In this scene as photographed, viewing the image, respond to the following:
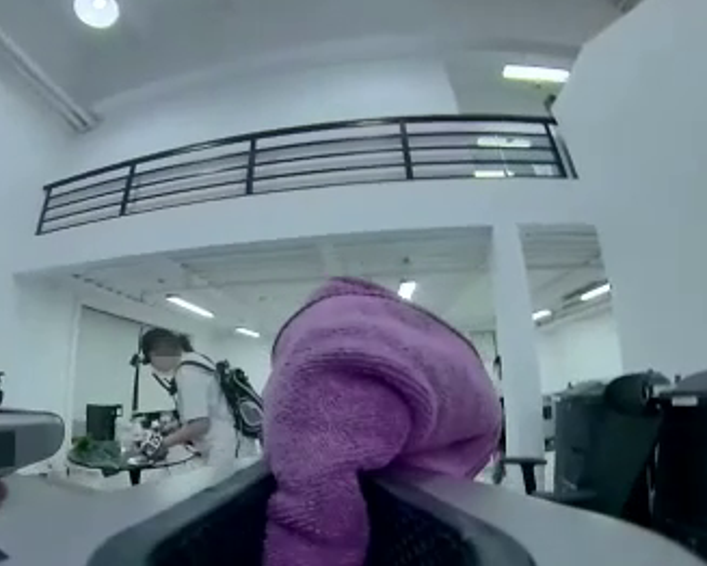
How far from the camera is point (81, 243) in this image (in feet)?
9.269

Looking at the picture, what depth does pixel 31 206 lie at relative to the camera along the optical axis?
9.623 ft

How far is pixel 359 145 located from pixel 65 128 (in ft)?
13.793

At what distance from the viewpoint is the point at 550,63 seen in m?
3.835

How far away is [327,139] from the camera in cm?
310.1

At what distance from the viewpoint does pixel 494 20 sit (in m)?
3.222

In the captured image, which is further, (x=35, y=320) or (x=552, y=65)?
(x=552, y=65)

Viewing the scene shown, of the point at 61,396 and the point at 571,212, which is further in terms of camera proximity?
the point at 61,396

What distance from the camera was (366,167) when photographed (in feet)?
9.738

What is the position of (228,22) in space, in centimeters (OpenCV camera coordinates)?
(-135.8, -301.0, 301.8)

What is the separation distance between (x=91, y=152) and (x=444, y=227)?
4.407m

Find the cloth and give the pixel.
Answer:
(349, 476)

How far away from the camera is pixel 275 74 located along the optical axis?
3.555m

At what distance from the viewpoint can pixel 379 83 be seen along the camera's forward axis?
11.280ft

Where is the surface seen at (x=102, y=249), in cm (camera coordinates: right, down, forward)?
(-254.7, -37.1, 277.8)

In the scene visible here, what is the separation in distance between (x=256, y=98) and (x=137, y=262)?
90.09 inches

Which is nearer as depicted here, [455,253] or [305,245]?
[305,245]

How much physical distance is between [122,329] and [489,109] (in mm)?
6658
